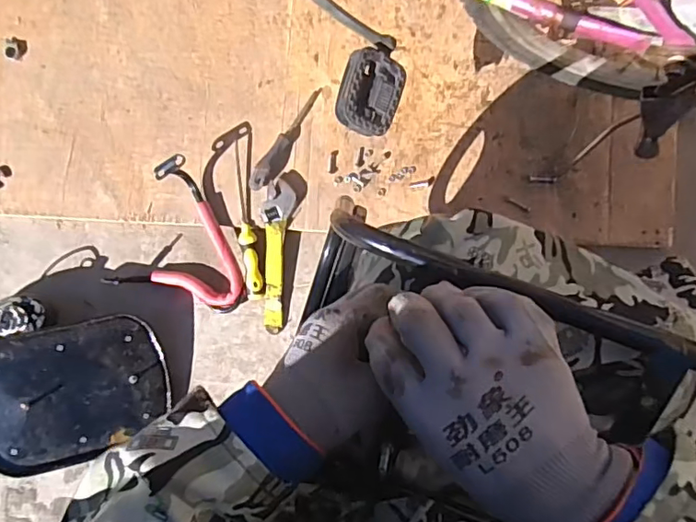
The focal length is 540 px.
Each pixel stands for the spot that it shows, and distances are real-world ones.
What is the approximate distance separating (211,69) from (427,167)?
38.8 centimetres

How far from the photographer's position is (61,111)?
2.922ft

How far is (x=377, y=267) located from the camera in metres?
0.448

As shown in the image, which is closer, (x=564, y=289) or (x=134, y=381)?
(x=564, y=289)

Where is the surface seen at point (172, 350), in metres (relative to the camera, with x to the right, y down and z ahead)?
(-0.283, 0.144, 0.857)

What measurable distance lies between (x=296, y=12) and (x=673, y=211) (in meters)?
0.656

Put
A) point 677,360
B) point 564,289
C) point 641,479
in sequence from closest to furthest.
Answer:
point 641,479 → point 677,360 → point 564,289

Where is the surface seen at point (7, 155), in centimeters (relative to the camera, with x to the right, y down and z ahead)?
(-57.3, -17.8, 89.0)

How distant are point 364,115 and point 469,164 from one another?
0.244 meters

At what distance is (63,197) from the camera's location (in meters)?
0.882

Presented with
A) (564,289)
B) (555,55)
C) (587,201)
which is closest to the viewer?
(564,289)

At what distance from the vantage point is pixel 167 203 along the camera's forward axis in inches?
33.85

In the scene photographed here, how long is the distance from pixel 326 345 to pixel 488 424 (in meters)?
0.115

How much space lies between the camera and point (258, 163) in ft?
2.755

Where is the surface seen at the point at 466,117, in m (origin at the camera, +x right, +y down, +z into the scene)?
(0.183, -0.223, 0.834)

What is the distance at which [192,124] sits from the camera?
0.870 meters

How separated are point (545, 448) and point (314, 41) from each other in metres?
0.755

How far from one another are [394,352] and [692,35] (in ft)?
1.432

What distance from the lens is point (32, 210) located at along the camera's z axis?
2.914ft

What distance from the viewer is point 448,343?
28.5 centimetres

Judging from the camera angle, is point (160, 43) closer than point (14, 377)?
No

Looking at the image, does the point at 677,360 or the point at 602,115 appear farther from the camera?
the point at 602,115

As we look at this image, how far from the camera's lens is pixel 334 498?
0.418 meters
